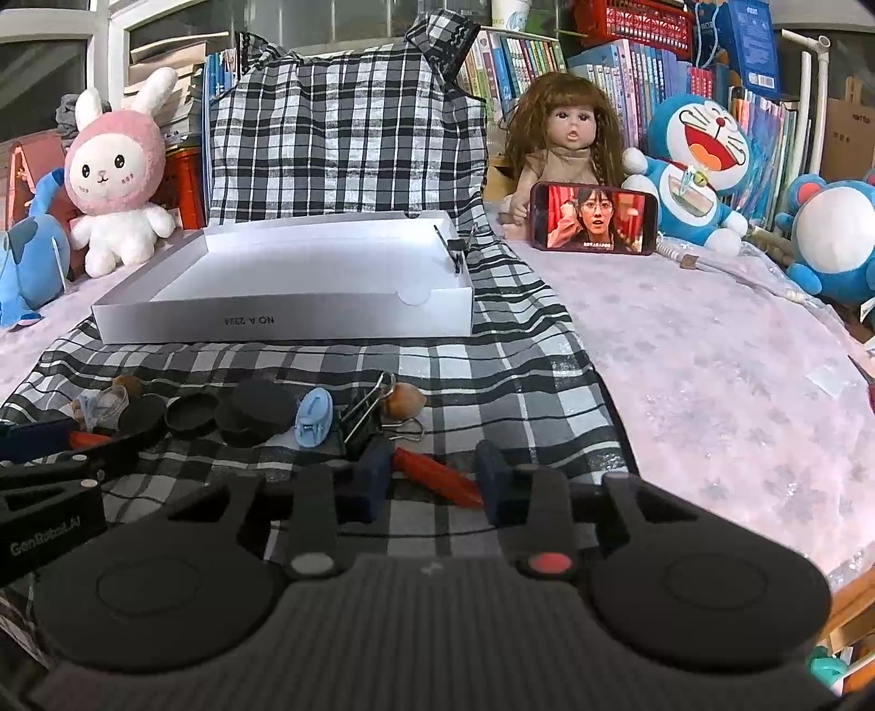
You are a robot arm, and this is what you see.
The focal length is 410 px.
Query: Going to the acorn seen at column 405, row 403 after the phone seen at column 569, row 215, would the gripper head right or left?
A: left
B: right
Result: A
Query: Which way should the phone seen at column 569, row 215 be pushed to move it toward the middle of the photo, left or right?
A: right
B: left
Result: B
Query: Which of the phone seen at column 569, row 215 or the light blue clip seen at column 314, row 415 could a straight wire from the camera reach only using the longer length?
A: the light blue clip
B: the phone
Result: B
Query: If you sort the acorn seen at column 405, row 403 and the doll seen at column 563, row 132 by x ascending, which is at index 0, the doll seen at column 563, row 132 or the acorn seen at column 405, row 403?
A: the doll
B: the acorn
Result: B
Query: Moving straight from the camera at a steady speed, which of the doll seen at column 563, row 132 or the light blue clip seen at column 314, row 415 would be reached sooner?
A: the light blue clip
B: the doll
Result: A
